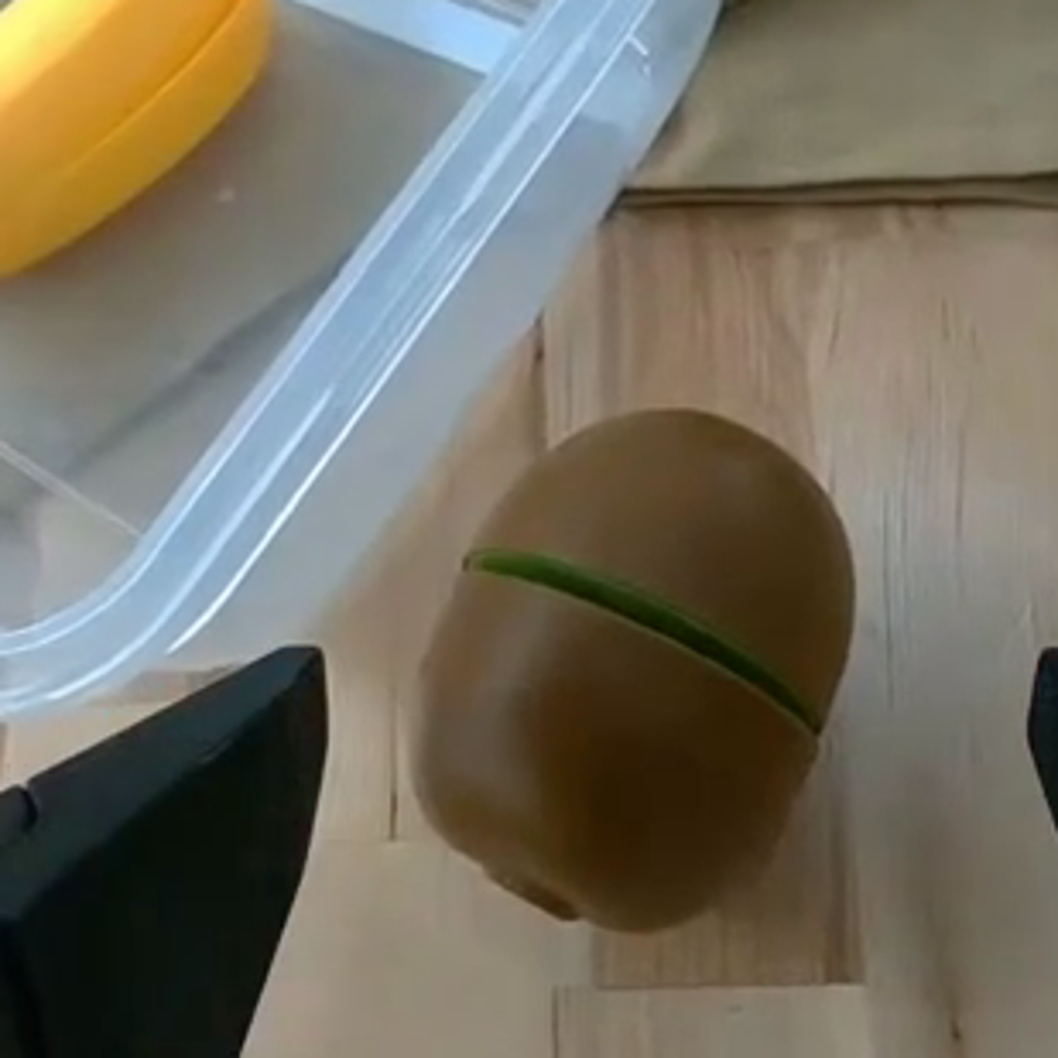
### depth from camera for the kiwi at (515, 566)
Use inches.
5.3 in.

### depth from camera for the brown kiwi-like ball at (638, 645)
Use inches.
5.0 in.

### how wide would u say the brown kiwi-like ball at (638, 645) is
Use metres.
0.049 m.

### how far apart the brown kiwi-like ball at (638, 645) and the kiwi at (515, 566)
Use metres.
0.018 m.

